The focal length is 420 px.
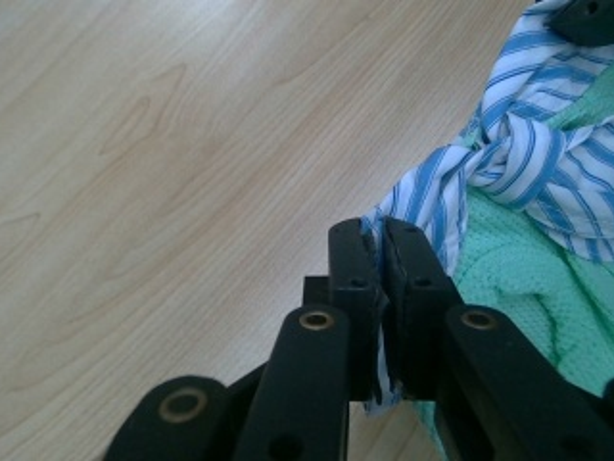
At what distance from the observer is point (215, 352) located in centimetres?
15.9

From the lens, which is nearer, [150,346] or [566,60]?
[566,60]

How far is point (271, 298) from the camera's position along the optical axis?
0.538ft

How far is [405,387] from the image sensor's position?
0.077m

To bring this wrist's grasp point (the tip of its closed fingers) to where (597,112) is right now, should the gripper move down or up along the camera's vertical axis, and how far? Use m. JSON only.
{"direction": "up", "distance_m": 0.039}

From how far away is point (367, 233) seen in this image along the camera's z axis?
99 mm

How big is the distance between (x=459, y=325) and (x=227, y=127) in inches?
6.14

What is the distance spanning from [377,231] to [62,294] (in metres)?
0.143

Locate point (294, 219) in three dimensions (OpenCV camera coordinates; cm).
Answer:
(-0.5, -0.4, 17.4)

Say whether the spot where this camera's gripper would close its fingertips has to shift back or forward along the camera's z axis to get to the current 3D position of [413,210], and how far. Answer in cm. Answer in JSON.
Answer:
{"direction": "back", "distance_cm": 2.0}

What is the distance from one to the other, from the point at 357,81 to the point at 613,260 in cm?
12.9

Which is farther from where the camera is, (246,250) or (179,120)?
(179,120)

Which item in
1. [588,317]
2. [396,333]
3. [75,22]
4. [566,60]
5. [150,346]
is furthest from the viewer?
[75,22]

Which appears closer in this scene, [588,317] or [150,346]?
[588,317]

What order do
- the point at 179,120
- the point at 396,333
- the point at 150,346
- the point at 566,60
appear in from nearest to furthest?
1. the point at 396,333
2. the point at 566,60
3. the point at 150,346
4. the point at 179,120

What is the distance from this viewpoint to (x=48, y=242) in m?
0.184

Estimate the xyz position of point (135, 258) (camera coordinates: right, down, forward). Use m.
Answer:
(-0.072, 0.012, 0.177)

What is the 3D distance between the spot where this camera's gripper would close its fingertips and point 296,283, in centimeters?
5.8

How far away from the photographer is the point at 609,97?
4.39 inches

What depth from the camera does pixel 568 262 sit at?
12.3 centimetres

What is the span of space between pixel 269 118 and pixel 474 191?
11.8 centimetres

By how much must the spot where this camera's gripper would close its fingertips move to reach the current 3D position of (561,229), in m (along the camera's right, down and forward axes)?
(0.055, -0.007, 0.001)

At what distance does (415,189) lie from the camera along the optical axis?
92 mm

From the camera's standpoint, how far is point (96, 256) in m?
0.179

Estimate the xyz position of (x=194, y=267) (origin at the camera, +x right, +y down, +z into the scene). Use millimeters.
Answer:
(-46, 15, 172)

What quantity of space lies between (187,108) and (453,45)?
0.433 feet

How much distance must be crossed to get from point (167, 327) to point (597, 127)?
158 millimetres
